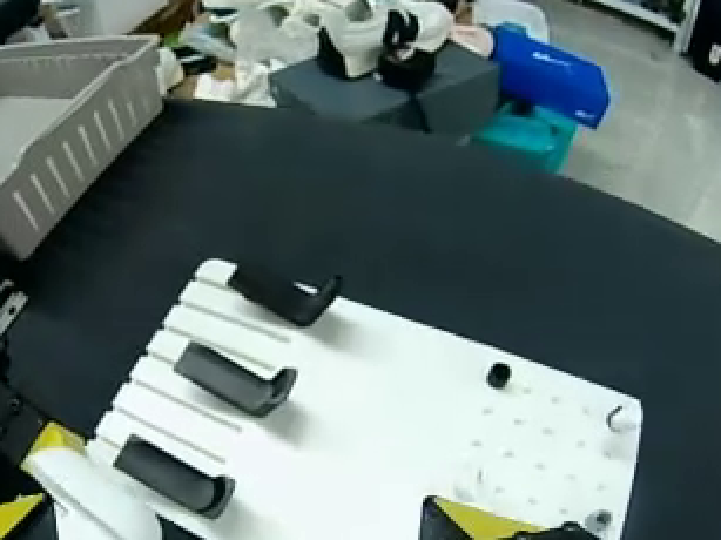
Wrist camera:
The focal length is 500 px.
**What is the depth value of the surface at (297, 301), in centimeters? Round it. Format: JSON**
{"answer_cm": 28}

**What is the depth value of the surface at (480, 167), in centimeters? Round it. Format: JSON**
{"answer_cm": 39}

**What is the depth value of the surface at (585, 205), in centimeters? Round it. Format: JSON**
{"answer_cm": 37}

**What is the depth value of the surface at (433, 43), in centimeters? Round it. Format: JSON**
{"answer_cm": 76}

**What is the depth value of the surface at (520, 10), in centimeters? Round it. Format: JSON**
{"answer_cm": 146}

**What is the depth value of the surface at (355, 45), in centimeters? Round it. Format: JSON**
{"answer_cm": 69}

